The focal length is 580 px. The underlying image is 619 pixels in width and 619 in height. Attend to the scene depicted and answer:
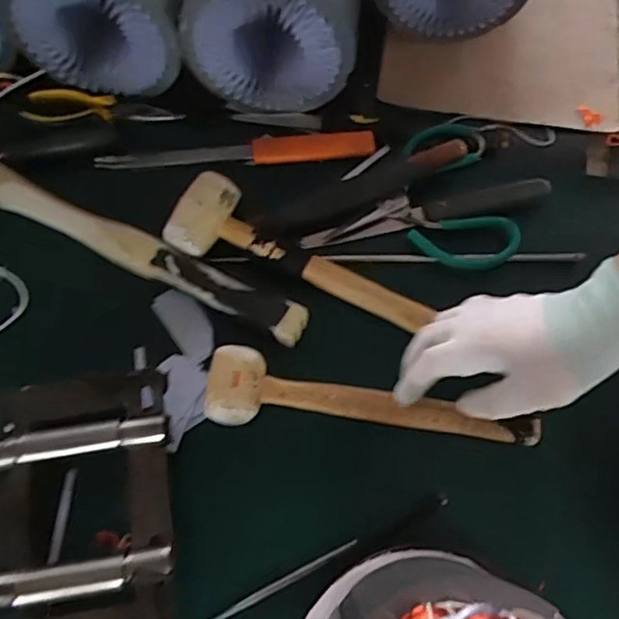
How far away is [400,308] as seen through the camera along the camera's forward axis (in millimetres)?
497

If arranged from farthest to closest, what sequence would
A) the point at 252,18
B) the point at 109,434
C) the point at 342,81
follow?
1. the point at 342,81
2. the point at 252,18
3. the point at 109,434

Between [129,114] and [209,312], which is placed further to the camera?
[129,114]

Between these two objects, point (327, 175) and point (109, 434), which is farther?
point (327, 175)

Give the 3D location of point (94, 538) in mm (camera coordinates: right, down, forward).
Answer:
(-169, 181, 456)

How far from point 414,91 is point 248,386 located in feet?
1.189

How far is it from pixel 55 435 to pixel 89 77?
14.20 inches

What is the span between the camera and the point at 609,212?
1.760ft

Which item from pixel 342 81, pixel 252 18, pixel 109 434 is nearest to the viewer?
pixel 109 434

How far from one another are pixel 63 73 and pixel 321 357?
15.15 inches

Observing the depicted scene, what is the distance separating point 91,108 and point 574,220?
0.479m

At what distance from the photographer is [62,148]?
56.8cm

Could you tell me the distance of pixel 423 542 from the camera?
17.51 inches

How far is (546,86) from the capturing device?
61.2 centimetres

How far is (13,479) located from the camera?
46.1 cm

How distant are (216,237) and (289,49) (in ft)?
0.599

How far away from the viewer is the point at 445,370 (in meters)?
0.396

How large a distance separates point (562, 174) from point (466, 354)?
278mm

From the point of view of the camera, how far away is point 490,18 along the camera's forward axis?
1.971 ft

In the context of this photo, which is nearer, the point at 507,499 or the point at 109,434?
the point at 109,434

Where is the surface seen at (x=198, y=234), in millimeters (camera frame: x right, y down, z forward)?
(-97, -65, 506)

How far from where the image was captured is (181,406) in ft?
1.590

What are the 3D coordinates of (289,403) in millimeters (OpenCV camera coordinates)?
(-16, 75, 463)
